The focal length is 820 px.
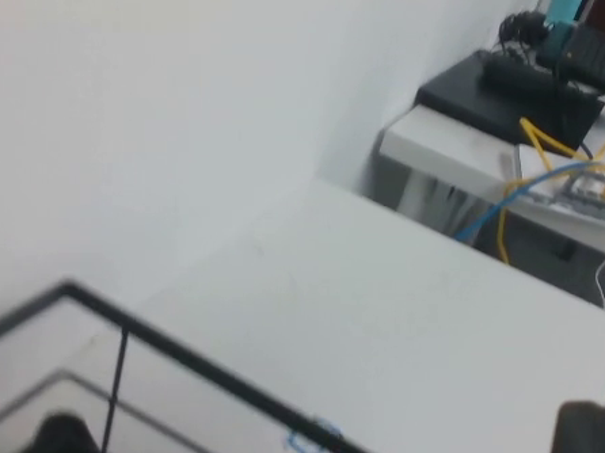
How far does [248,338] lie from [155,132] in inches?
7.37

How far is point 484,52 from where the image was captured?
141.1 centimetres

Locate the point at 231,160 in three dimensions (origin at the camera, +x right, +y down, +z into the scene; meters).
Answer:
(-0.060, -0.056, 0.694)

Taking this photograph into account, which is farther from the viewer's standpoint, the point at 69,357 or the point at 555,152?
the point at 555,152

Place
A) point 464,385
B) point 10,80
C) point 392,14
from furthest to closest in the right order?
point 392,14
point 464,385
point 10,80

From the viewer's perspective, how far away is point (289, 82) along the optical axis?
0.73 m

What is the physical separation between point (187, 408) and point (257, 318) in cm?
12.4

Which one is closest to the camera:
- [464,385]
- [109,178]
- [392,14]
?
[109,178]

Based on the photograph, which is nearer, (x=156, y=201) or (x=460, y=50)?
(x=156, y=201)

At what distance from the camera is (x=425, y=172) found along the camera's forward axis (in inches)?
43.42

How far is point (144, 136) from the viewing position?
554 millimetres

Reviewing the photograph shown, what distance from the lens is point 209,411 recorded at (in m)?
0.58

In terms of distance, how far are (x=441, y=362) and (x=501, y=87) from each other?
724 millimetres

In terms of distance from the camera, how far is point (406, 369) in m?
0.67

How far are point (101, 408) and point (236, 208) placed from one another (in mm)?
256

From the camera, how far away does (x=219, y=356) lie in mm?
626

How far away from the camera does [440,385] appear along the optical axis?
0.67 meters

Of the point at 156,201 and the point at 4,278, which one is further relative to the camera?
the point at 156,201

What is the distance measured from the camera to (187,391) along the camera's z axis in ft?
1.94

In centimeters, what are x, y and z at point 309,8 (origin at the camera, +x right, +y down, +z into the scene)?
(0.6, -18.5, 70.5)

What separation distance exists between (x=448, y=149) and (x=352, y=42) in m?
0.31

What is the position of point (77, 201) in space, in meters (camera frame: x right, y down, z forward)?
(-0.140, -0.015, 0.515)

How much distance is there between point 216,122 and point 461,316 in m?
0.30
